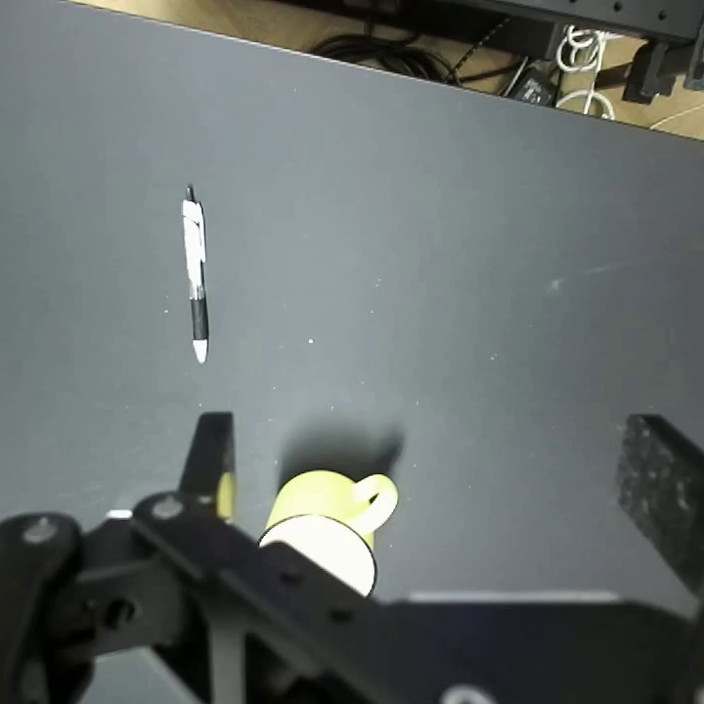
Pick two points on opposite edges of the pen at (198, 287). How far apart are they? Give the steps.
True size: about 14.3 cm
Opposite edges: (190, 185), (204, 361)
Size in pixels = sqrt((204 - 190)^2 + (361 - 185)^2) = 177 px
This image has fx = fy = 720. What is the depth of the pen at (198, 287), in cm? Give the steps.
Distance = focal length * true size / size in pixels = 720 * 14.3 / 177 = 58.2 cm
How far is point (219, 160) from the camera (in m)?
0.544
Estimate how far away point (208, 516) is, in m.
0.114
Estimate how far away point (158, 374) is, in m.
0.609
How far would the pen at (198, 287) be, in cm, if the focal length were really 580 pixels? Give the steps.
Distance = focal length * true size / size in pixels = 580 * 14.3 / 177 = 46.9 cm
